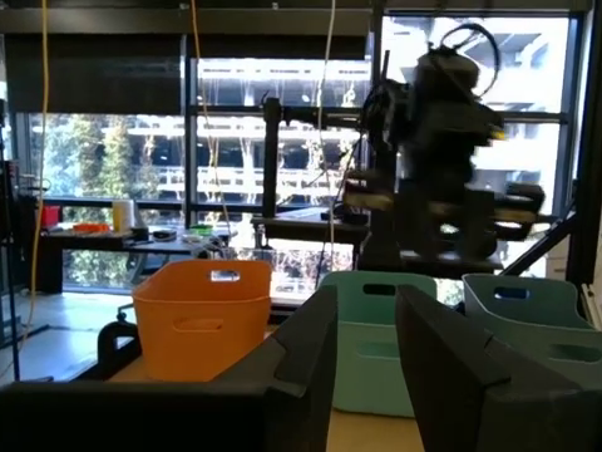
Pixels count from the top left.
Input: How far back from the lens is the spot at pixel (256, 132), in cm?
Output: approx. 320.0 centimeters
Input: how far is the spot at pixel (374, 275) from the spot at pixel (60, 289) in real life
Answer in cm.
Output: approx. 368.6 centimeters
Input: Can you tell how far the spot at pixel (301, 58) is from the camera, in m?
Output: approx. 3.072 meters
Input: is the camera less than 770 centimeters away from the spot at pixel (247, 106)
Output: yes
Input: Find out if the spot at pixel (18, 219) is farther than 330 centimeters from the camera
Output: no
